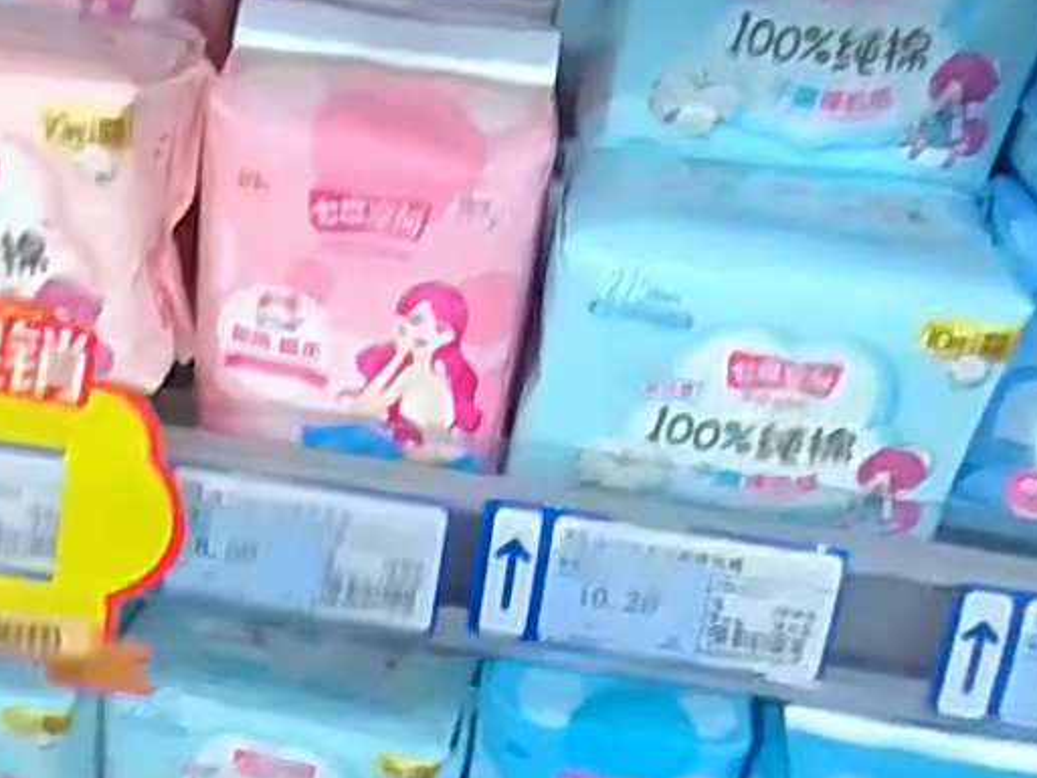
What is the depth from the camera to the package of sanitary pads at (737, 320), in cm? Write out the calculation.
Edge pixels: (542, 294), (1008, 363)
Physical span across the line of sight ≈ 12.4 cm
Span in pixels = √((1008 - 542)² + (363 - 294)²) = 471 px
Focal length ≈ 1250 px
Depth = focal length · physical span / span in pixels = 1250 · 12.4 / 471 = 32.9 cm
